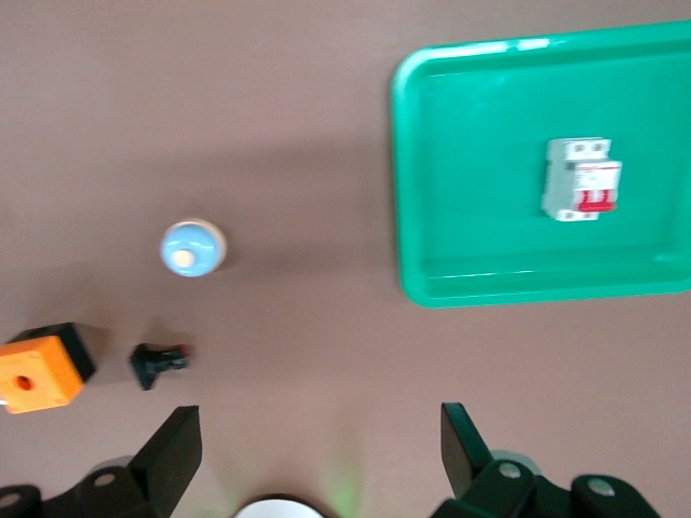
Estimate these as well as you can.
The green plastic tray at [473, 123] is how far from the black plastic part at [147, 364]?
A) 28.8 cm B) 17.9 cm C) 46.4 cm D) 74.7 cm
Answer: C)
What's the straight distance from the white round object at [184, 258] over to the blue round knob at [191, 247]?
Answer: 1.4 cm.
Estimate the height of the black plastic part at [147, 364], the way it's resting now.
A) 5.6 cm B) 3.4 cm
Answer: B)
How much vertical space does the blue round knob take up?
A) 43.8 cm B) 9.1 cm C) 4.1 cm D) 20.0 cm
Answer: C)
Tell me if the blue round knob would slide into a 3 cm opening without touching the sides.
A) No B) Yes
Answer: A)
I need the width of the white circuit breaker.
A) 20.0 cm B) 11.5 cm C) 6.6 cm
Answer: C)
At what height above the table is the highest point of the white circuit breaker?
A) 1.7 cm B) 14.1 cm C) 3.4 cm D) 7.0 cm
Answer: D)
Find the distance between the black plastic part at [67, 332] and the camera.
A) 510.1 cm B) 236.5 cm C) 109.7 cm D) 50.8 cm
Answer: D)
